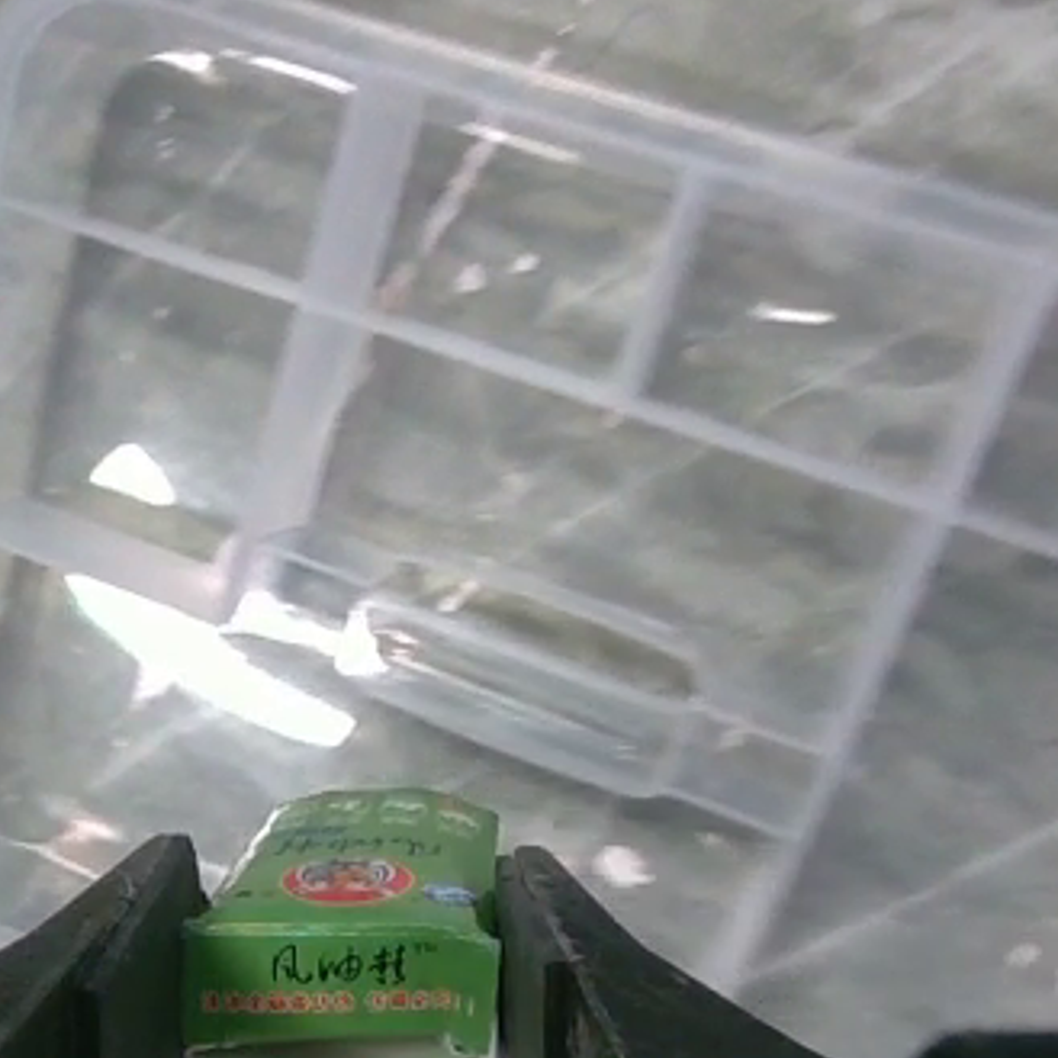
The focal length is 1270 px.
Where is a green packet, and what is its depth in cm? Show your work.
Location: (348, 930)
Edge pixels: (205, 916), (491, 926)
Span in pixels = √((491 - 205)² + (926 - 916)²) = 286 px
True span ≈ 2.8 cm
Depth = focal length × true span / span in pixels = 1270 × 2.8 / 286 = 12.4 cm
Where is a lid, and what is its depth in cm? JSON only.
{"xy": [876, 561], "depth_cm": 18.7}
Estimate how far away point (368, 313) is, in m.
0.199
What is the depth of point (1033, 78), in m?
0.167
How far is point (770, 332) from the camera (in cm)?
18.3
